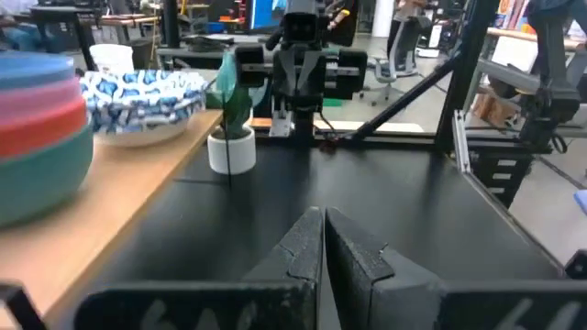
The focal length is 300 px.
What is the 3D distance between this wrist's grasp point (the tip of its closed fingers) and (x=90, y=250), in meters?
0.21

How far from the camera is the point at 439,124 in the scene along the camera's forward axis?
750mm

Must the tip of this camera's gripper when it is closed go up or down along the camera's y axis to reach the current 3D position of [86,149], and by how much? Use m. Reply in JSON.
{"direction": "up", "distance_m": 0.036}

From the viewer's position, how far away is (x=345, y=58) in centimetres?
42.1

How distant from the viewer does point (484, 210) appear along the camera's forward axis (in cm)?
54.0

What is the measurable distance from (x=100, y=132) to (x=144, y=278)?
0.19 metres

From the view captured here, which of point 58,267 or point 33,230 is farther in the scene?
point 33,230

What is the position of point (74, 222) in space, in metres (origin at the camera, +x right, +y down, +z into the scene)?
(-0.189, 0.046, 0.251)

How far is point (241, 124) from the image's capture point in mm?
593

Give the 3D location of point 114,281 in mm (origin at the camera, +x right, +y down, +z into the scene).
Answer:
(-232, 145, 376)

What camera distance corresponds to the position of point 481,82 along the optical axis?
3.61m

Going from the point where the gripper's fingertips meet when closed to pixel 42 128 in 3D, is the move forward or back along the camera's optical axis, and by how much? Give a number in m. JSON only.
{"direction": "forward", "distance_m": 0.100}

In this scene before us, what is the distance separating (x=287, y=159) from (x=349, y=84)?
283 millimetres

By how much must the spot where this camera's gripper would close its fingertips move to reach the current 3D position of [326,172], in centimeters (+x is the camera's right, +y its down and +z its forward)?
(5.6, -1.0, 52.8)

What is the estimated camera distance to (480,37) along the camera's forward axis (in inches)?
25.01

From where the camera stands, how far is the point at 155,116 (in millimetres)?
338

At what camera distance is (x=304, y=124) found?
748mm

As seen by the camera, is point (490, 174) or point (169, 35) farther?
point (169, 35)

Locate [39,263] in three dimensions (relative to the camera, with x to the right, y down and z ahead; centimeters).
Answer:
(-18.4, 6.8, 21.1)

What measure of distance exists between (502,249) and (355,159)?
1.101 feet

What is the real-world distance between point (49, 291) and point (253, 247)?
0.879 ft

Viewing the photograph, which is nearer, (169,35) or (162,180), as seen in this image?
(162,180)

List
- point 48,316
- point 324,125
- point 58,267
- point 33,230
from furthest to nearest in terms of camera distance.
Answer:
point 324,125 → point 33,230 → point 58,267 → point 48,316

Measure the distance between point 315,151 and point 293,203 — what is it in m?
0.22

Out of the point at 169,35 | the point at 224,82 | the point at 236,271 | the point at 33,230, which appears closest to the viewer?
the point at 33,230

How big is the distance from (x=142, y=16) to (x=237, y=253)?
5.96 meters

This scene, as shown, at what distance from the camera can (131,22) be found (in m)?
4.78
